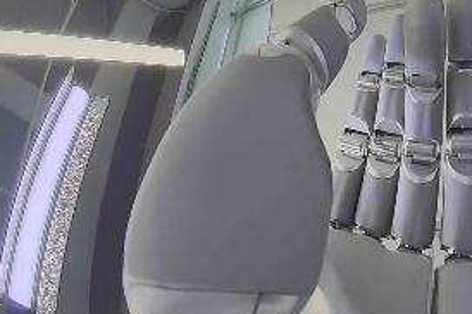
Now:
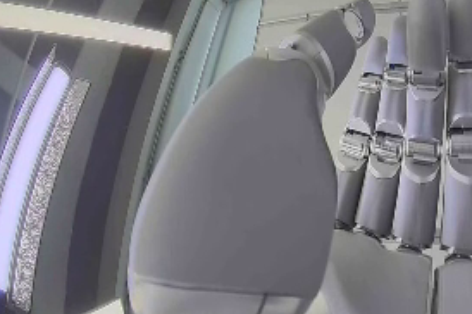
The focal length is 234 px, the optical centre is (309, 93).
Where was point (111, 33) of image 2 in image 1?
[124, 54]
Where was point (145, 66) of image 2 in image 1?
[160, 83]
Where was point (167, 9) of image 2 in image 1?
[179, 27]
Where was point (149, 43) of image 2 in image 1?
[162, 61]
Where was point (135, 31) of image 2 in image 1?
[148, 51]
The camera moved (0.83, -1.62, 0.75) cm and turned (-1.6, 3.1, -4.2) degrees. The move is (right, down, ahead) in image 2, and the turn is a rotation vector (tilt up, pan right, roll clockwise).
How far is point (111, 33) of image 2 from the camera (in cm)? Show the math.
In image 1: (124, 54)
Lens distortion: too large to triangulate
Depth ≈ 93.7 cm
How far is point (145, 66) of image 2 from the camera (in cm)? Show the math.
In image 1: (160, 83)
Lens distortion: too large to triangulate
Depth ≈ 150.1 cm
